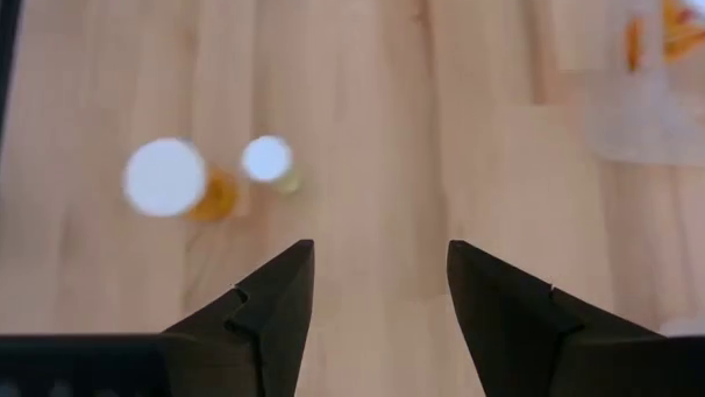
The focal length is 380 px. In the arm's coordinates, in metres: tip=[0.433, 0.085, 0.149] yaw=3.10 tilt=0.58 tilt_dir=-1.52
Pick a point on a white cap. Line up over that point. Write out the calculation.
White cap: at (164, 177)
Going straight down, the gripper lands at: (380, 266)
Error right in the picture ≈ -0.120 m
Error up in the picture ≈ 0.046 m
Picture right, in the arm's axes = (cos(yaw), sin(yaw)) = (cos(3.10), sin(3.10)) = (-0.999, 0.042)
Picture up, in the arm's axes = (-sin(yaw), cos(yaw)) = (-0.042, -0.999)
Move = error right × picture right + error up × picture up = -0.120 × (-0.999, 0.042) + 0.046 × (-0.042, -0.999) = (0.118, -0.051) m
New position = tip + move = (0.433, 0.085) + (0.118, -0.051) = (0.551, 0.034) m
Distance to move = √(0.118² + (-0.051)²) = 0.129 m
Lined up before the move (within 0.02 m)? 0.129 ≥ 0.02, so no
